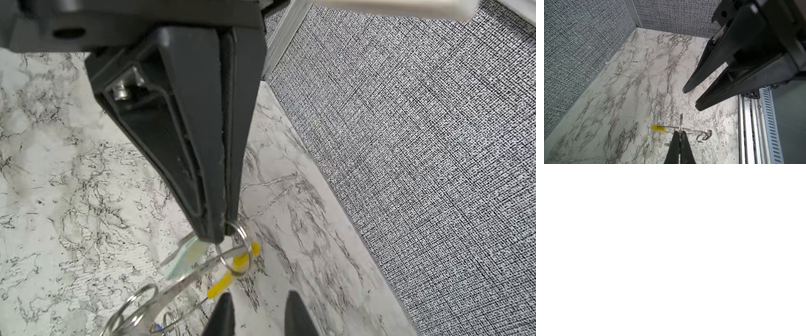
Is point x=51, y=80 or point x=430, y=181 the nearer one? Point x=51, y=80.
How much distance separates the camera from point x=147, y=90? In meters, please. 0.113 m.
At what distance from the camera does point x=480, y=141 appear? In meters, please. 0.507 m.
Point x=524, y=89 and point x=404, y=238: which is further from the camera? Point x=404, y=238.
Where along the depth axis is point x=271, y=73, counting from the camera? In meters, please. 0.889 m.
